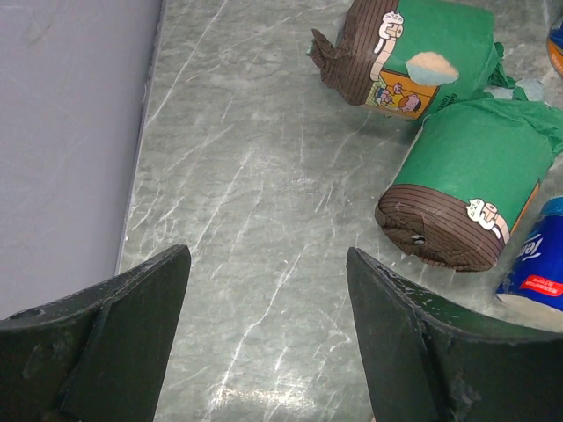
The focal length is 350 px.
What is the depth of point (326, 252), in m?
0.373
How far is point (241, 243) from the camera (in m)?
0.379
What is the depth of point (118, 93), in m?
0.377
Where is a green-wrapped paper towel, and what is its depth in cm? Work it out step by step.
Pixel: (481, 156)
Edge pixels: (423, 259), (513, 100)
Size in the image = sqrt((513 - 423)**2 + (259 - 100)**2) = 183 px
Real size ~ 15.7 cm
Distance from the camera = focal length * real size / size in the image = 350 * 15.7 / 183 = 30.0 cm
